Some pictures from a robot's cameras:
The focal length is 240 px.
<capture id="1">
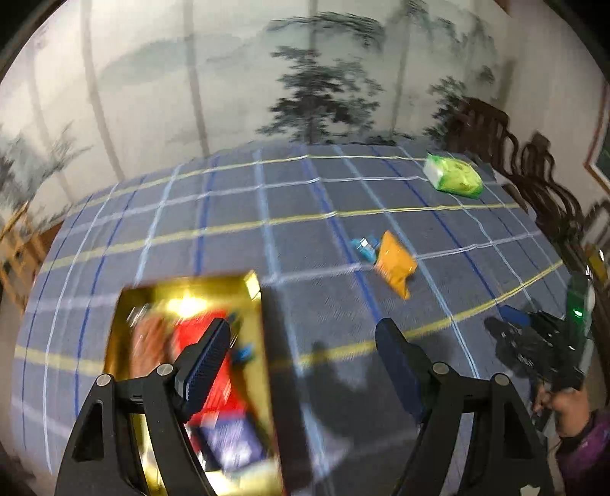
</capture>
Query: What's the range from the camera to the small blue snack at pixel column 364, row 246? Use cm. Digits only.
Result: 31.4
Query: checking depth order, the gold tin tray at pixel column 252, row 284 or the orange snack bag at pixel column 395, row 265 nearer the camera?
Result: gold tin tray
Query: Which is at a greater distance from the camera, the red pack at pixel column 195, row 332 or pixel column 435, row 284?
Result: pixel column 435, row 284
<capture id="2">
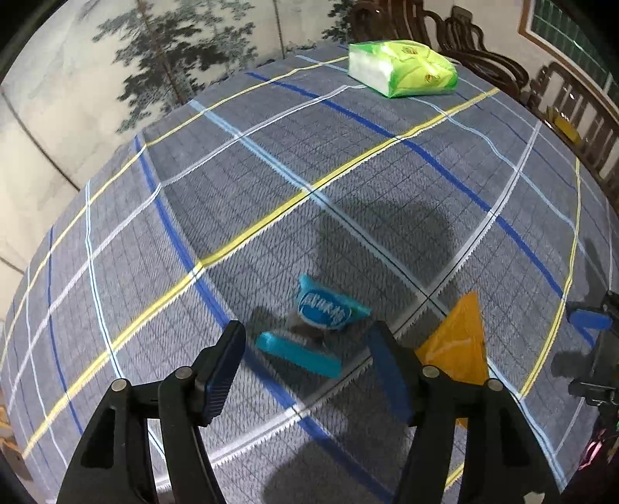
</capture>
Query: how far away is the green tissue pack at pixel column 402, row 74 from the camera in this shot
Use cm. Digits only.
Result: 19.2
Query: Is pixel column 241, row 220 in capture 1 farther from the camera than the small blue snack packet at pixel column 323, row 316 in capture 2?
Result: yes
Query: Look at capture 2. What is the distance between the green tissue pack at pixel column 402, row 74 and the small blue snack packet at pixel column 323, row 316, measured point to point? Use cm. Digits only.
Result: 27.3
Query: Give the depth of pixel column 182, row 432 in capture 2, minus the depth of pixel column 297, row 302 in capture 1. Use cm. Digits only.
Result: -22.8
